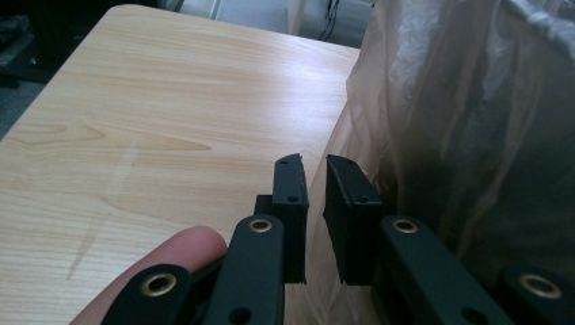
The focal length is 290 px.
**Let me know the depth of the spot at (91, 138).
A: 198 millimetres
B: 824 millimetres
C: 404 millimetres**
A

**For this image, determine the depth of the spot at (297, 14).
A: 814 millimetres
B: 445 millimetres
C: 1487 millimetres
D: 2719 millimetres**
C

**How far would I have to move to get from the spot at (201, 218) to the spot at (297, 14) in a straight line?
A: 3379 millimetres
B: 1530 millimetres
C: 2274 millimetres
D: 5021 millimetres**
B

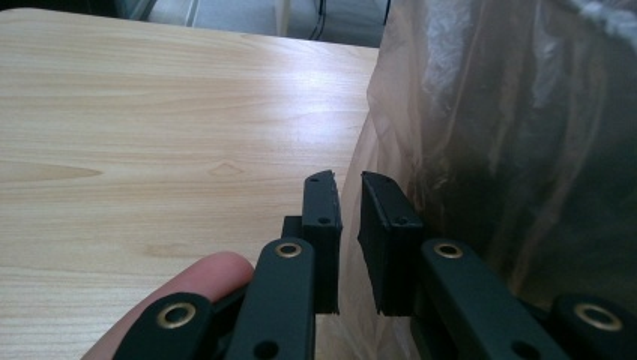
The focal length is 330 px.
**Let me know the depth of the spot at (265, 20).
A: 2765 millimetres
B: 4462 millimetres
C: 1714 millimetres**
C

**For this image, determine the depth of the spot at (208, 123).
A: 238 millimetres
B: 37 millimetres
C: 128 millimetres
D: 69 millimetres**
A

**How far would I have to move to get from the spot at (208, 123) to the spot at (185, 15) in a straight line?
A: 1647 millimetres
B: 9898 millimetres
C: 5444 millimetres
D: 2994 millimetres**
A

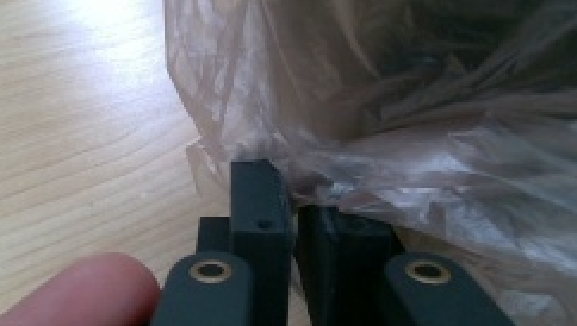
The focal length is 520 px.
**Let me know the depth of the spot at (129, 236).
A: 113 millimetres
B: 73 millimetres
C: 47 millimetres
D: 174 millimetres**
D

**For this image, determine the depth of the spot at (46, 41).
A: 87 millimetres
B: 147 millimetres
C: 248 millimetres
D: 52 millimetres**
C

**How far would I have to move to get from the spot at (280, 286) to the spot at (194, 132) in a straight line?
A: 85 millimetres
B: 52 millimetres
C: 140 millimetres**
C

